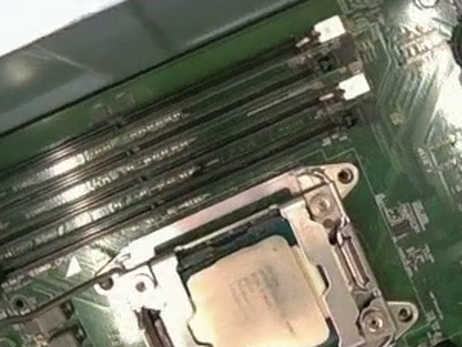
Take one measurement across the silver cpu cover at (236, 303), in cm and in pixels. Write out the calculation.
True size ≈ 8.3 cm
Opposite edges: (145, 340), (362, 253)
Size in pixels = √((362 − 145)² + (340 − 253)²) = 234 px
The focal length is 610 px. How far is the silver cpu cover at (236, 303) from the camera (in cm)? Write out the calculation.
Depth = focal length × true size / size in pixels = 610 × 8.3 / 234 = 21.6 cm
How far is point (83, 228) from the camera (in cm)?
21.7
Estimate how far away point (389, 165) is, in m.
0.221
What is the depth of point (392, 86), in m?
0.219
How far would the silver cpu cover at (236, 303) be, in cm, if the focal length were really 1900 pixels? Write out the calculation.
Depth = focal length × true size / size in pixels = 1900 × 8.3 / 234 = 67.4 cm
